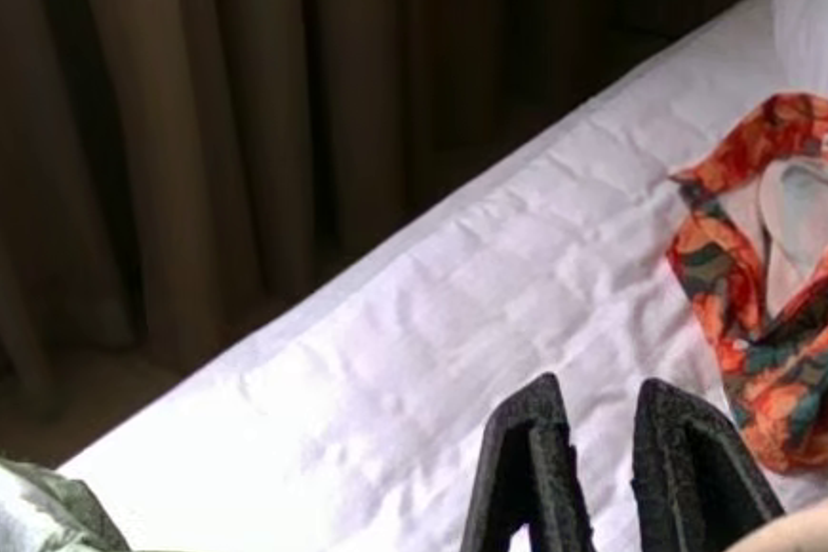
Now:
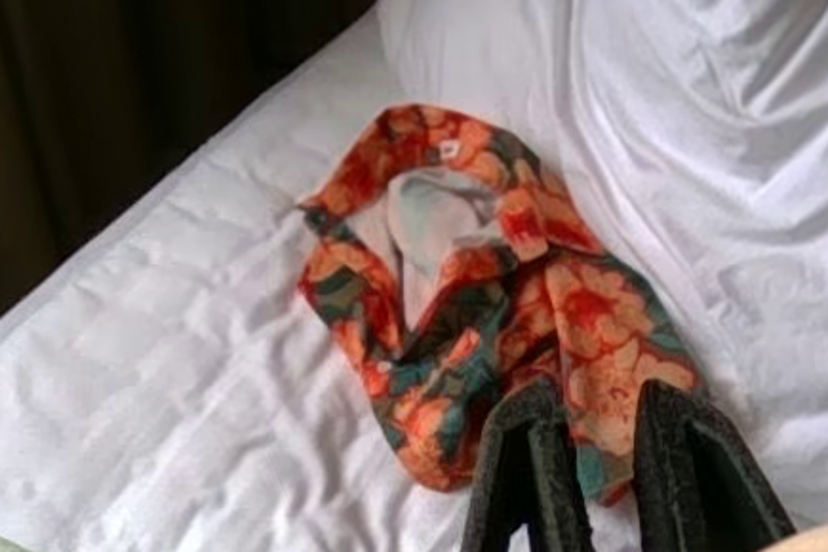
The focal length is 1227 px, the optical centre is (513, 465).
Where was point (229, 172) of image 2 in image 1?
[608, 134]
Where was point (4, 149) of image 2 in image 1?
[380, 83]
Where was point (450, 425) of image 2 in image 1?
[802, 412]
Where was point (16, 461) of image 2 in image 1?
[391, 376]
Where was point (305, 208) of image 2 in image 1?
[679, 180]
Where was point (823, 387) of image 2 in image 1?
out of view
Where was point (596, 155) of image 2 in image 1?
out of view
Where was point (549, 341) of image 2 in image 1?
out of view
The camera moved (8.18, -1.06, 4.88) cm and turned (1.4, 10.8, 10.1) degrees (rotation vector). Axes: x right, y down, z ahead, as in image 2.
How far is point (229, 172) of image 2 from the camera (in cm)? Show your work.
In image 1: (608, 134)
Lens distortion: small
With the camera's turn undone = (608, 134) rotated by (-1.4, -10.8, -10.1) degrees = (320, 172)
Shift in x = 320 - 229 = 91 px
Pixels from centre = 320 - 513 = -193 px
Depth = (focal length * move right - pixels from centre * move ahead) / shift = (1227 * 8.18 - (-193) * 4.88) / 91 = (10036.86 - (-941.84)) / 91 = 10978.7 / 91 = 120.6 cm
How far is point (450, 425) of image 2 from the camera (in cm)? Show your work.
In image 1: (802, 412)
Lens distortion: small
With the camera's turn undone = (802, 412) rotated by (-1.4, -10.8, -10.1) degrees = (556, 414)
Shift in x = 556 - 450 = 106 px
Pixels from centre = 556 - 513 = 43 px
Depth = (focal length * move right - pixels from centre * move ahead) / shift = (1227 * 8.18 - 43 * 4.88) / 106 = (10036.86 - 209.84) / 106 = 9827.02 / 106 = 92.7 cm
